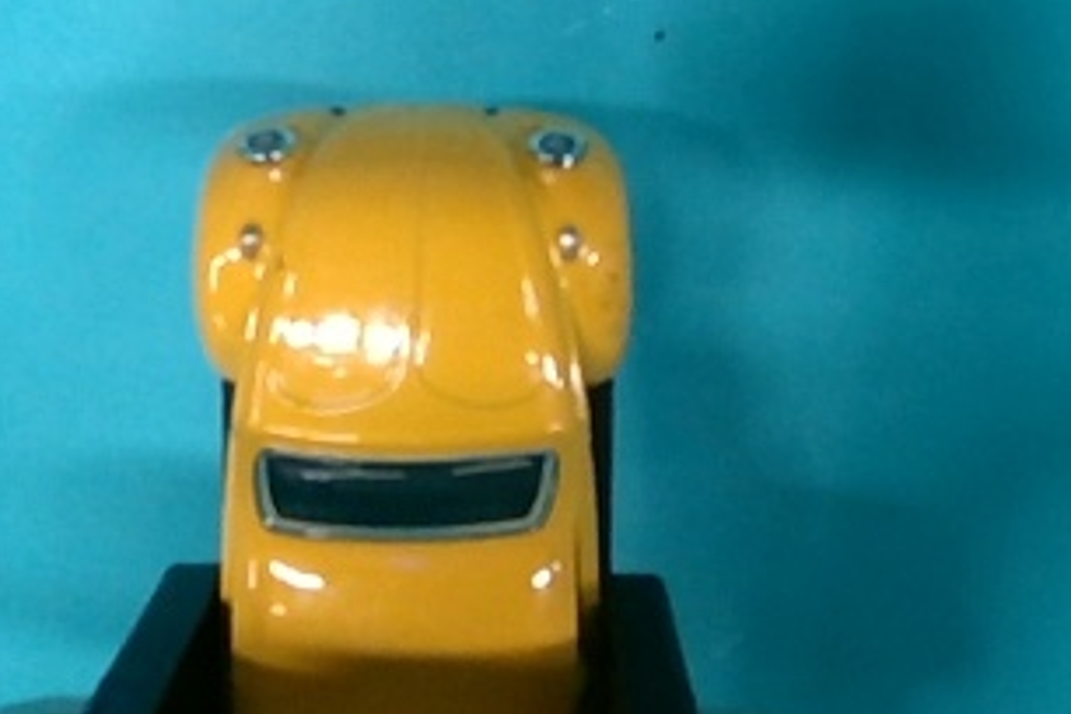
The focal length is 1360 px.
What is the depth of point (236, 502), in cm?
13.5
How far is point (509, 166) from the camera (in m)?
0.144
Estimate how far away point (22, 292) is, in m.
0.202
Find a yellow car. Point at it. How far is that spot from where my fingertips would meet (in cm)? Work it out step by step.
Where the fingertips would meet: pixel (412, 696), depth ≈ 16.4 cm
Yellow car: pixel (411, 271), depth ≈ 13.6 cm
Forward = object depth - fingertip depth = 13.6 - 16.4 = -2.8 cm
Right of the fingertips ≈ 0.2 cm
Down from the fingertips ≈ -5.3 cm
Total distance = √(forward² + right² + down²) = √((-2.8)² + 0.2² + (-5.3)²) = 6.0 cm
